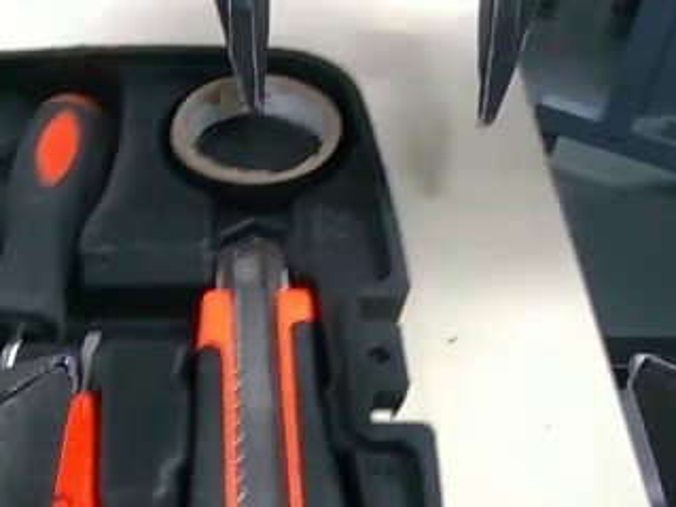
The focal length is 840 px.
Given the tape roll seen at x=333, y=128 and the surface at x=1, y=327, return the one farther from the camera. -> the tape roll seen at x=333, y=128
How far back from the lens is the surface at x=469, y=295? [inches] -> 9.6 inches
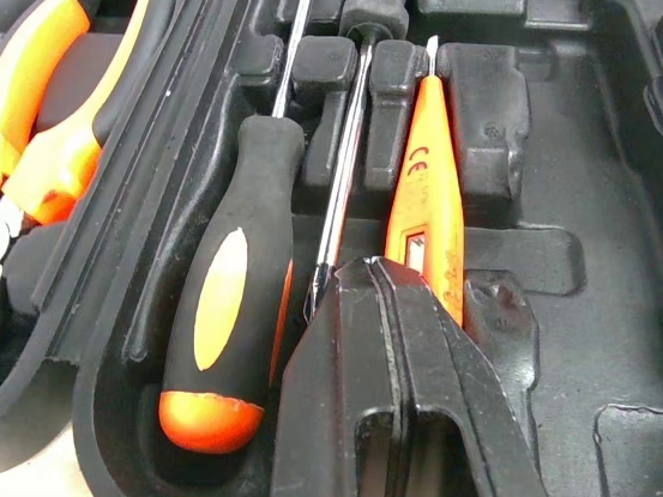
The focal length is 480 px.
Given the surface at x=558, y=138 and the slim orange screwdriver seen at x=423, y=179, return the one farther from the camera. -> the surface at x=558, y=138
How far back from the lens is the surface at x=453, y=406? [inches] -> 2.7 inches
